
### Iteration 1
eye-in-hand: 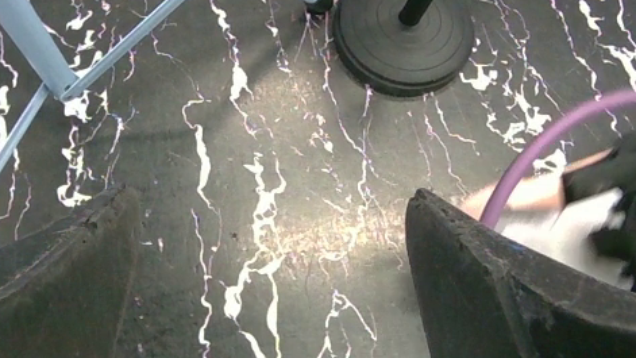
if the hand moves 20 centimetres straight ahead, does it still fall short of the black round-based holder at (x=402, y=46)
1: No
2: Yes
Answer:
2
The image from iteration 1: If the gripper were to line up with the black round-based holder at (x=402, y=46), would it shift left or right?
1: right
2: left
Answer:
1

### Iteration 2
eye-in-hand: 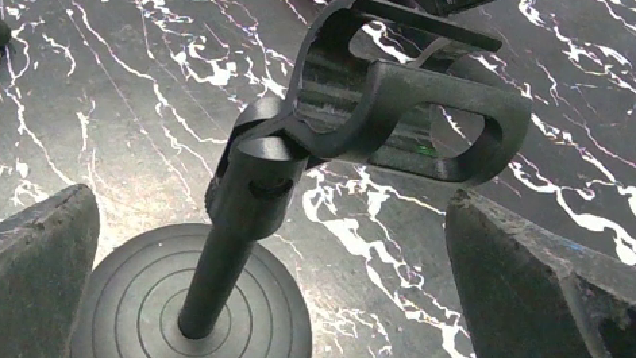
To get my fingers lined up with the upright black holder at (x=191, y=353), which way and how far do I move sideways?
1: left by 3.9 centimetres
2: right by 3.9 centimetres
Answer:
1
